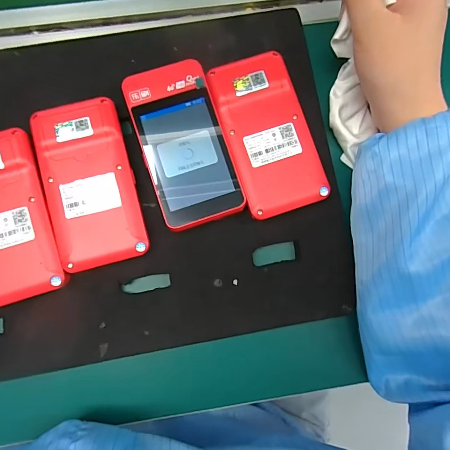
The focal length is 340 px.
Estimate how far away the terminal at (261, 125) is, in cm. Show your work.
Opposite edges: (241, 59), (293, 210)
Actual size ≈ 12.0 cm
Apparent size = √((293 - 241)² + (210 - 59)²) = 160 px
Depth = focal length · actual size / apparent size = 340 · 12.0 / 160 = 25.5 cm
